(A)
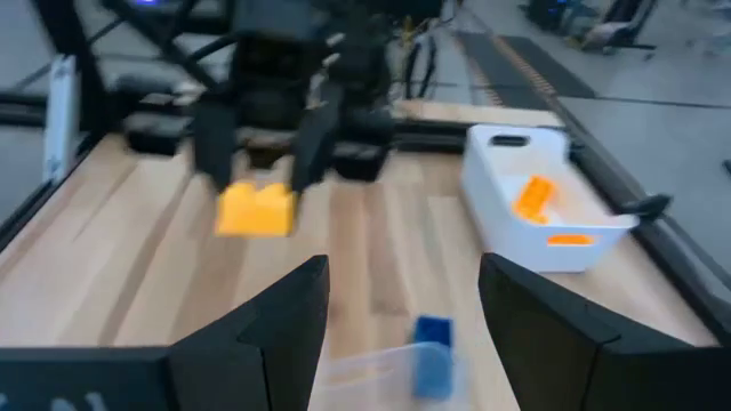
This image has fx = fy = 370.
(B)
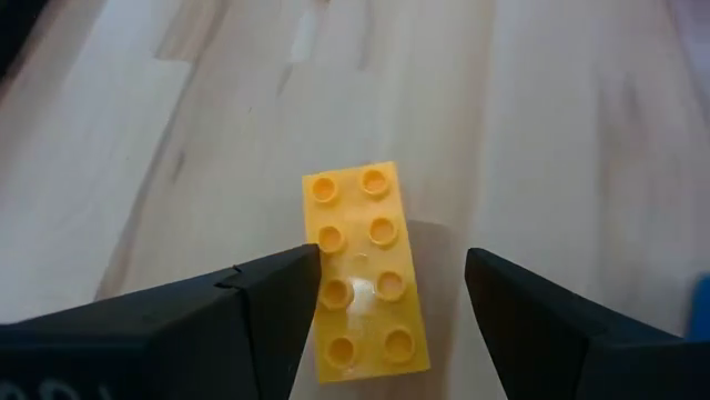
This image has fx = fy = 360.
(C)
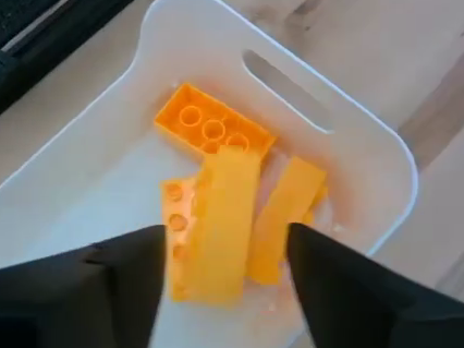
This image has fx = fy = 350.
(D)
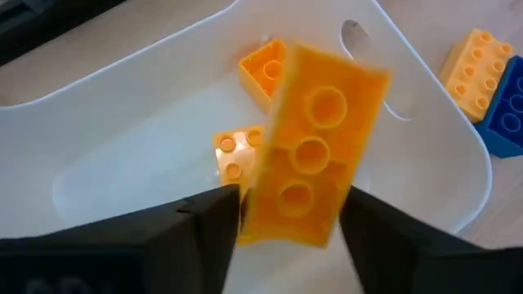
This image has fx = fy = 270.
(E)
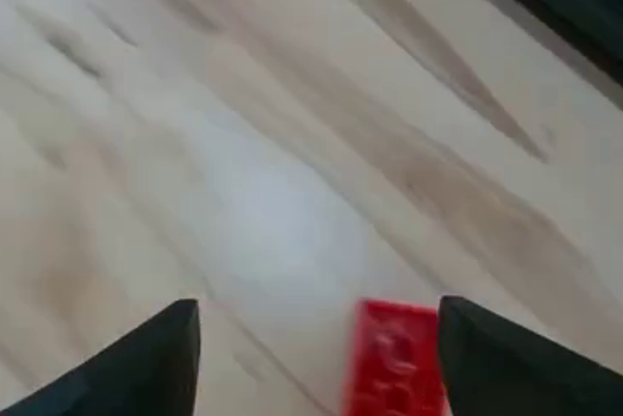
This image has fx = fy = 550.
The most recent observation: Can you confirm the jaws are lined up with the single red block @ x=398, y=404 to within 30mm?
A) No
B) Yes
A) No
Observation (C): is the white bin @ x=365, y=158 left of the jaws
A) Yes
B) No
B) No
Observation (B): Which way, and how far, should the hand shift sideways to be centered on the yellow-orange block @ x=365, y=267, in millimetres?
Left: 8mm
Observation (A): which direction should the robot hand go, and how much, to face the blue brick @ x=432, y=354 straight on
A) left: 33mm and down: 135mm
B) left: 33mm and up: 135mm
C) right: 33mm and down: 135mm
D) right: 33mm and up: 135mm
C) right: 33mm and down: 135mm
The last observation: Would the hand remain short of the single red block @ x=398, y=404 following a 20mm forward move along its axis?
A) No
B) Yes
B) Yes
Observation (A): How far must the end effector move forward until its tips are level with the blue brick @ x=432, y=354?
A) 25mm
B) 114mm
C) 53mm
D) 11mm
B) 114mm
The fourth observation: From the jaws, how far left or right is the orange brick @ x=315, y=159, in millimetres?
Right: 6mm
